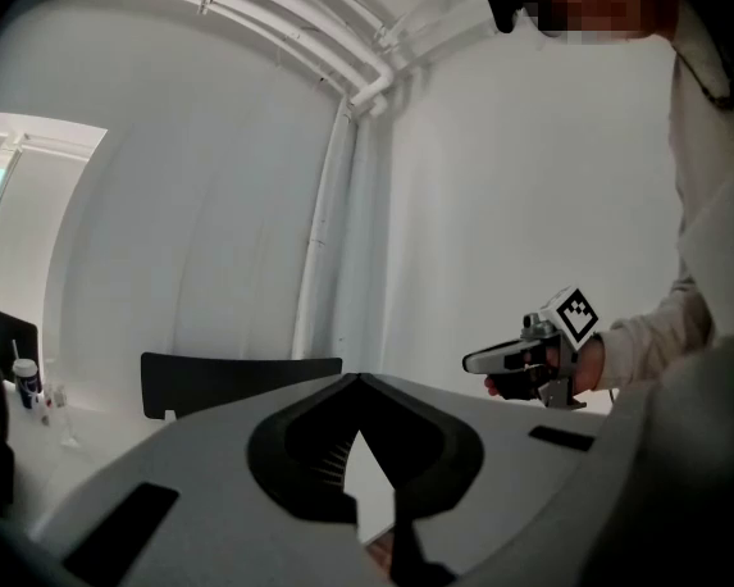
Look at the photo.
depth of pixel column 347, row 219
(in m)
1.121 m

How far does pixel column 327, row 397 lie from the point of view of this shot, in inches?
3.0 in

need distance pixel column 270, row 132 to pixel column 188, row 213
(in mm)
639 mm

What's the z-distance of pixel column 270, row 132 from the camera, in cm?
79.7 cm

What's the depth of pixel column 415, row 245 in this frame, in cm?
112.5 cm

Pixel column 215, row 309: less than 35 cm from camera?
no

